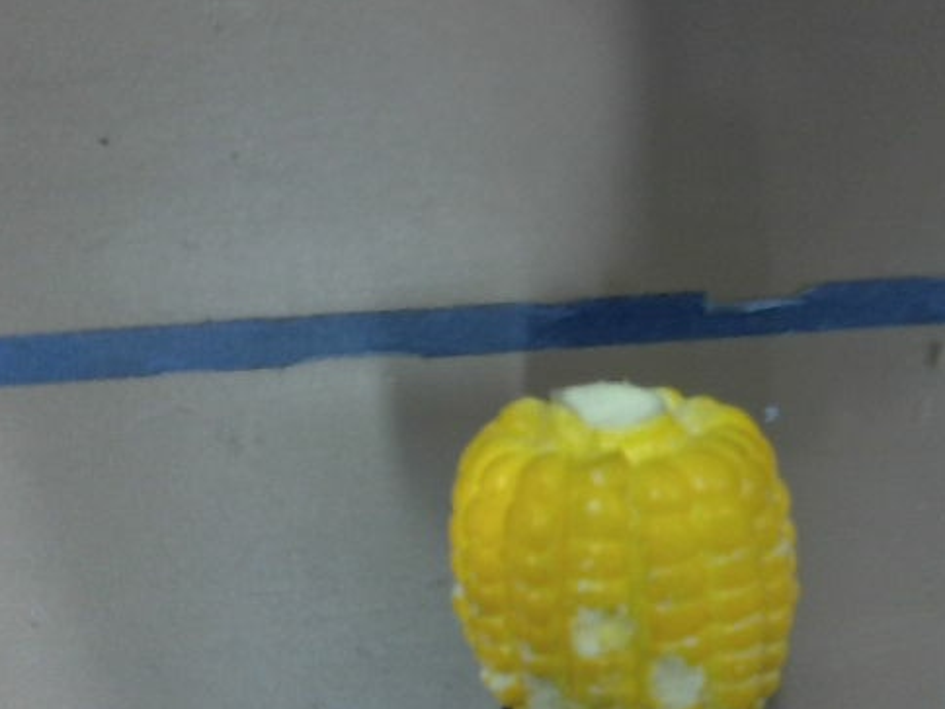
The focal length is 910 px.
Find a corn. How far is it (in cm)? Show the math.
Location: (627, 594)
Edges: (459, 618), (791, 618)
Size in the image = 791 - 459 = 332 px
True size: about 4.9 cm
Distance = focal length * true size / size in the image = 910 * 4.9 / 332 = 13.4 cm
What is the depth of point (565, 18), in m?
0.17
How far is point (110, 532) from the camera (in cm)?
19.9
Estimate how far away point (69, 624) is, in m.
0.20
